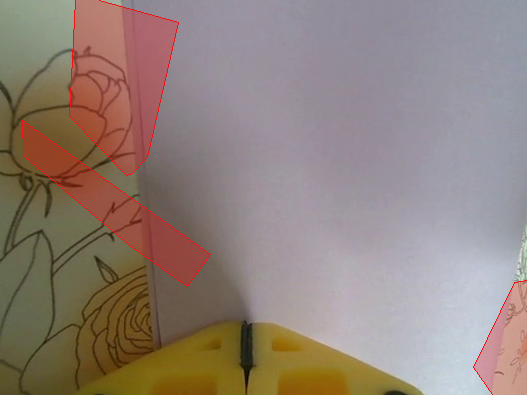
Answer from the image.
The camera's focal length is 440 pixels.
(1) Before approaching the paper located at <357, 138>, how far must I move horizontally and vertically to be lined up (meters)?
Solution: 0.025 m to the right, 0.038 m up.
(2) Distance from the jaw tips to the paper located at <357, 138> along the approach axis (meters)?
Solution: Roughly 0.023 m.
